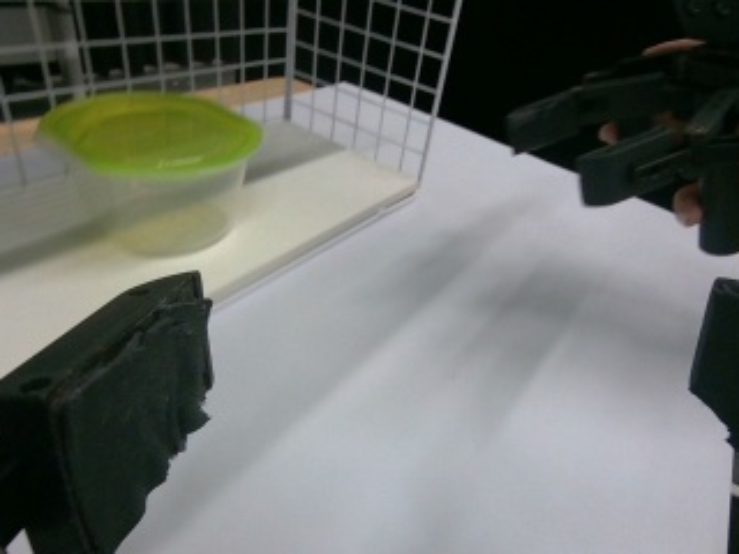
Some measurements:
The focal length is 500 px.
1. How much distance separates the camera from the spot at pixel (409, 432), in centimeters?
23.5 cm.
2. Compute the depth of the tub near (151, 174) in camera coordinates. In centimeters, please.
23.7 cm.
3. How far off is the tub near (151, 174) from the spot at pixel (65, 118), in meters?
0.073 m.
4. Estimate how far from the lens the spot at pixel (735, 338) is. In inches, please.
3.1 in.
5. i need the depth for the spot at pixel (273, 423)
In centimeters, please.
22.8 cm.
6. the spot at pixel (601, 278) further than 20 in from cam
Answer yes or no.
No.
